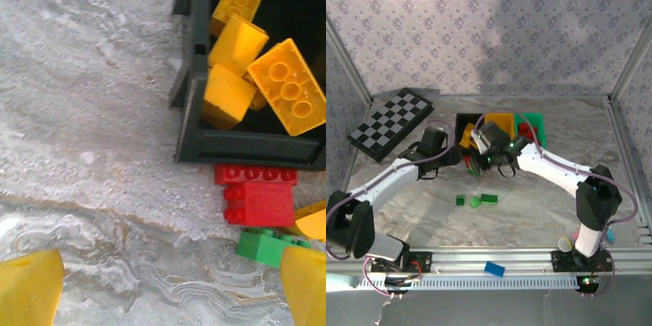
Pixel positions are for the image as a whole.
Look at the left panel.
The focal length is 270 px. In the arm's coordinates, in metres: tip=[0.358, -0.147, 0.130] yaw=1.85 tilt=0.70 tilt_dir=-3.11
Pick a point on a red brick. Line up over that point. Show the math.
Red brick: at (258, 197)
Spot straight below the gripper: (139, 243)
Offset right in the picture ≈ 0.081 m
Offset up in the picture ≈ 0.034 m
Picture right, in the arm's axes = (cos(yaw), sin(yaw)) = (cos(1.85), sin(1.85)) = (-0.276, 0.961)
Picture up, in the arm's axes = (-sin(yaw), cos(yaw)) = (-0.961, -0.276)
Move = offset right × picture right + offset up × picture up = 0.081 × (-0.276, 0.961) + 0.034 × (-0.961, -0.276) = (-0.055, 0.068) m
Target = tip + move = (0.358, -0.147) + (-0.055, 0.068) = (0.303, -0.079) m
Distance to move = √((-0.055)² + 0.068²) = 0.087 m
Lined up already (within 0.02 m)? 0.087 ≥ 0.02, so no
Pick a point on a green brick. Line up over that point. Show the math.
Green brick: at (261, 246)
Spot straight below the gripper: (139, 243)
Offset right in the picture ≈ 0.082 m
Offset up in the picture ≈ -0.001 m
Picture right, in the arm's axes = (cos(yaw), sin(yaw)) = (cos(1.85), sin(1.85)) = (-0.276, 0.961)
Picture up, in the arm's axes = (-sin(yaw), cos(yaw)) = (-0.961, -0.276)
Move = offset right × picture right + offset up × picture up = 0.082 × (-0.276, 0.961) + (-0.001) × (-0.961, -0.276) = (-0.022, 0.079) m
Target = tip + move = (0.358, -0.147) + (-0.022, 0.079) = (0.336, -0.068) m
Distance to move = √((-0.022)² + 0.079²) = 0.082 m
Lined up already (within 0.02 m)? 0.082 ≥ 0.02, so no
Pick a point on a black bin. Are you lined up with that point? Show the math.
Black bin: at (251, 146)
Spot straight below the gripper: (139, 243)
Offset right in the picture ≈ 0.072 m
Offset up in the picture ≈ 0.068 m
Picture right, in the arm's axes = (cos(yaw), sin(yaw)) = (cos(1.85), sin(1.85)) = (-0.276, 0.961)
Picture up, in the arm's axes = (-sin(yaw), cos(yaw)) = (-0.961, -0.276)
Move = offset right × picture right + offset up × picture up = 0.072 × (-0.276, 0.961) + 0.068 × (-0.961, -0.276) = (-0.085, 0.050) m
Target = tip + move = (0.358, -0.147) + (-0.085, 0.050) = (0.273, -0.097) m
Distance to move = √((-0.085)² + 0.050²) = 0.099 m
Lined up (within 0.02 m)? 0.099 ≥ 0.02, so no
